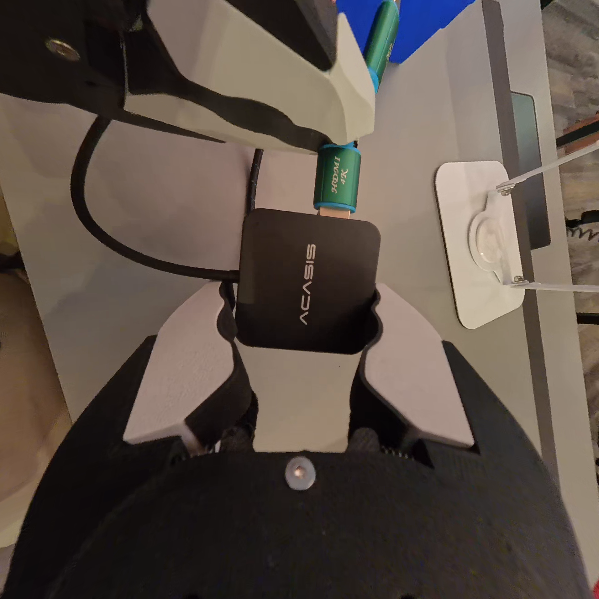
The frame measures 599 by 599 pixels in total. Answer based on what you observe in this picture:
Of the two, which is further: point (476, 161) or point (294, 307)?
point (476, 161)

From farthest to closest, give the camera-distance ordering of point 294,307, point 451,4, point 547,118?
point 547,118, point 451,4, point 294,307

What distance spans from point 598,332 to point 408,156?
313.4 centimetres

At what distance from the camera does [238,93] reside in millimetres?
77

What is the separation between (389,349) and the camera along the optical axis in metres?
0.083

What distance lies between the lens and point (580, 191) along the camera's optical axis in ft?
6.765

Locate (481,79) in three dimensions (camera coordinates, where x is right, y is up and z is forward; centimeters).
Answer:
(26.9, 32.3, 37.3)

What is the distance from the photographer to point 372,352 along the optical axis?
8.2 cm

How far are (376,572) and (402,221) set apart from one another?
319 millimetres

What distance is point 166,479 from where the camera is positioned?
0.157 ft

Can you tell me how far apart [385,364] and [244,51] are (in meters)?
0.091

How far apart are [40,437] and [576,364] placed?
787 mm

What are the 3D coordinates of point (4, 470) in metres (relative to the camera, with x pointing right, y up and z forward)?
(-0.205, -0.119, 0.176)

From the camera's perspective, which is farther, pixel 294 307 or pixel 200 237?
pixel 200 237

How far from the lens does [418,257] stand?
315 millimetres

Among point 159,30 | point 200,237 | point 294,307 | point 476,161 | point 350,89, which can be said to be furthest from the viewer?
point 476,161

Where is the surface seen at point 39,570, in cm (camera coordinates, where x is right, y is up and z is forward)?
(-4.2, -4.4, 4.0)

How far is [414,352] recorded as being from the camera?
0.269 feet

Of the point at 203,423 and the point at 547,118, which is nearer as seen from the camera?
the point at 203,423

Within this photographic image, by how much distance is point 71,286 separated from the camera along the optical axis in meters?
0.174

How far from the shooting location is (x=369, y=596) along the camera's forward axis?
0.036m

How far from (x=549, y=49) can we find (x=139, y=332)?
316.9 cm

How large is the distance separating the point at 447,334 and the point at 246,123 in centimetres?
34.2
